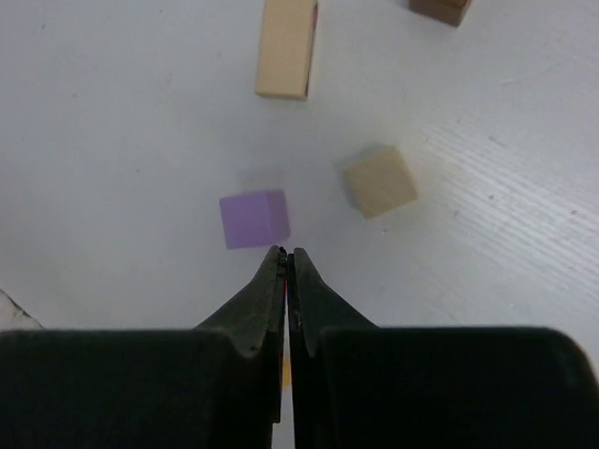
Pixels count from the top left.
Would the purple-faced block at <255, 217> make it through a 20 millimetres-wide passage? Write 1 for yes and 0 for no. 0
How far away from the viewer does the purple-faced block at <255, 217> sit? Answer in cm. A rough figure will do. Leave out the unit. 24
